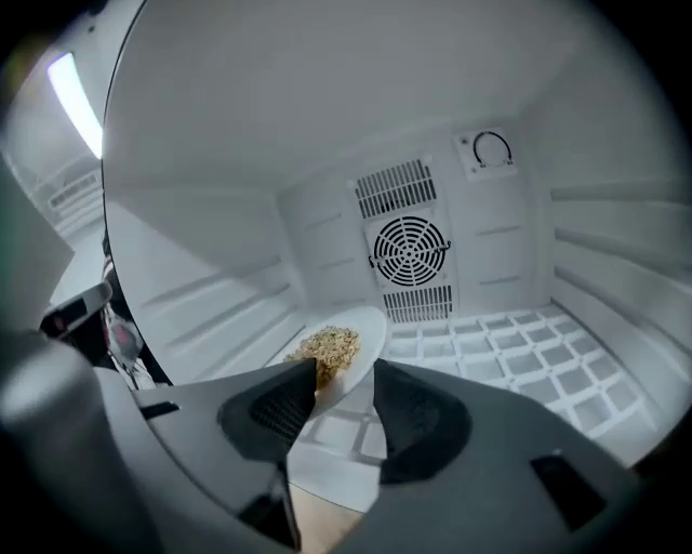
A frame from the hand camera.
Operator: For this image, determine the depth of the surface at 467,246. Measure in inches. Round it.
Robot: 6
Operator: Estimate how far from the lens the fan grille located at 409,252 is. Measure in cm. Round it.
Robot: 18
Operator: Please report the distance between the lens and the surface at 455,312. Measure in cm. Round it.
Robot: 18
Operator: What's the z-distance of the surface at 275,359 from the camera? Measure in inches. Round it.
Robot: 7
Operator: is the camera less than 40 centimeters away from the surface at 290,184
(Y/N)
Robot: Y
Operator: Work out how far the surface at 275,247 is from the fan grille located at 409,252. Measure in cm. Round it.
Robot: 18
